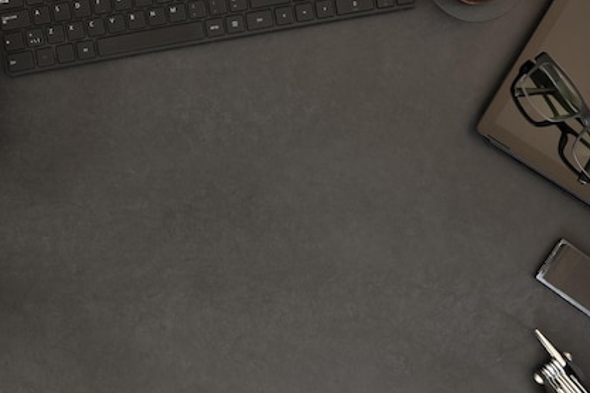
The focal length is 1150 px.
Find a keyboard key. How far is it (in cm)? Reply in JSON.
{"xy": [151, 39], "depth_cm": 105.1}
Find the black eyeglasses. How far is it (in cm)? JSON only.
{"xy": [563, 108], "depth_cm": 104.0}
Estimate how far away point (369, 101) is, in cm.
105.7
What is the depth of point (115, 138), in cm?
105.8
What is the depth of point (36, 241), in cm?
105.5
